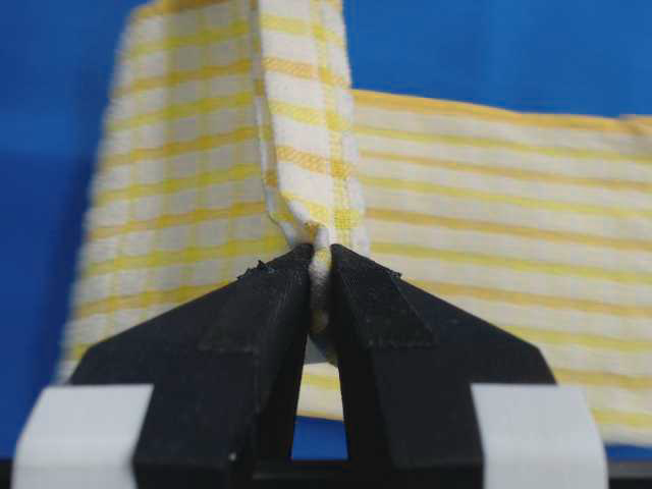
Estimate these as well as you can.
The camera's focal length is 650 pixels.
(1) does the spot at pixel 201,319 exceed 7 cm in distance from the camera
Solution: Yes
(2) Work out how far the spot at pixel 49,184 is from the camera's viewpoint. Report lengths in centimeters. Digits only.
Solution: 25.3
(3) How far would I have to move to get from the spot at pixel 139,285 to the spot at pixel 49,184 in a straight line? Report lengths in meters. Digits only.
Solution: 0.057
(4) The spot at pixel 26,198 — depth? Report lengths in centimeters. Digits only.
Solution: 25.1
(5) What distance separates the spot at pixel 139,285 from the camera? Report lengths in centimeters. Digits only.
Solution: 23.8
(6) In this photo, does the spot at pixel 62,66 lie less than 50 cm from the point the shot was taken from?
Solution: Yes
